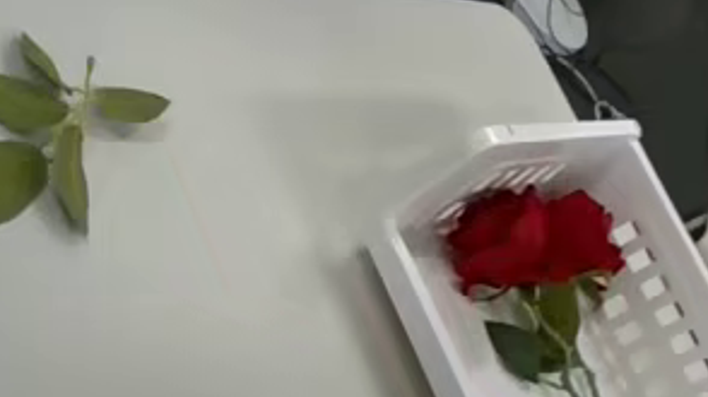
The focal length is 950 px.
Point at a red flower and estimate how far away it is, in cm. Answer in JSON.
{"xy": [499, 241], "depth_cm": 66.1}
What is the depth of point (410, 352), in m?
0.620
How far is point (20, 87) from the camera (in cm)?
50.0
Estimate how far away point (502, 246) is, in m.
0.659
